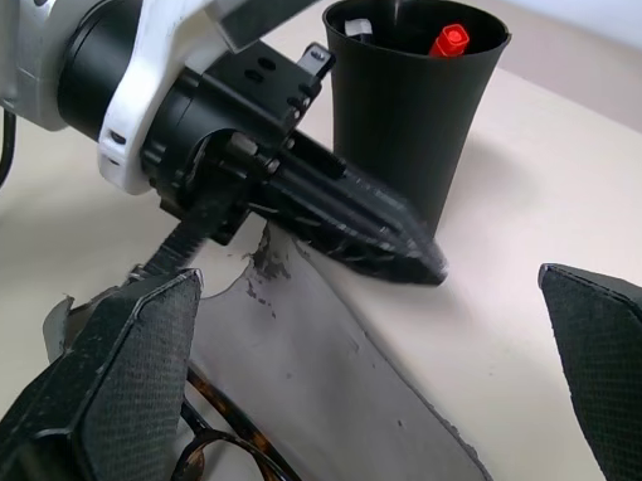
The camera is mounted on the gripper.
Determine the distance from point (212, 6) to the cup at (416, 95).
1: 3.9 inches
2: 0.8 inches
3: 1.8 inches
1: 3.9 inches
Which is the far one, point (23, 27) or the cup at (416, 95)?
1: point (23, 27)
2: the cup at (416, 95)
2: the cup at (416, 95)
Looking at this photo, what's the depth of point (339, 209)?
1: 23.5 inches
2: 12.3 inches
3: 6.4 inches
3: 6.4 inches
